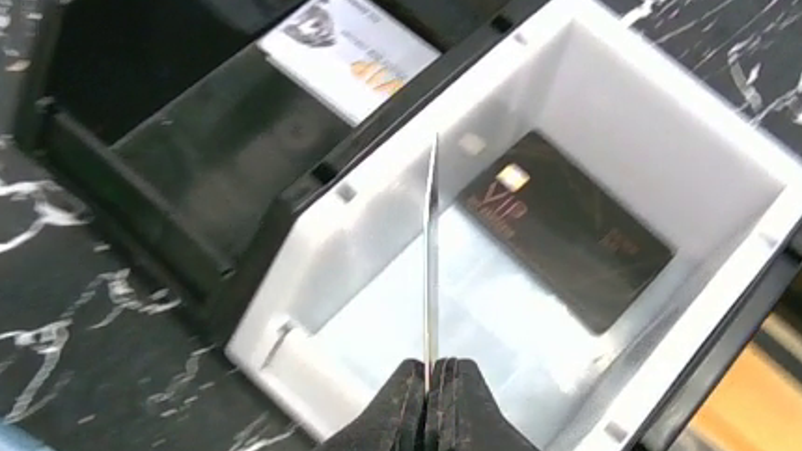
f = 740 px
Where should a robot be, left or right of the dark card at <564, 226>, to pull it away from the side edge of the picture it's nearest?
A: right
B: left
B
If the column index for the dark card at <564, 226> were accidentally copied from the thin card at <340, 47>, would it be too small or too large, with columns numbered left to right?
A: too small
B: too large
A
Reading the picture downward from its upper edge, which comes last, the dark card at <564, 226> or the thin card at <340, 47>?
A: the dark card
B: the thin card
A
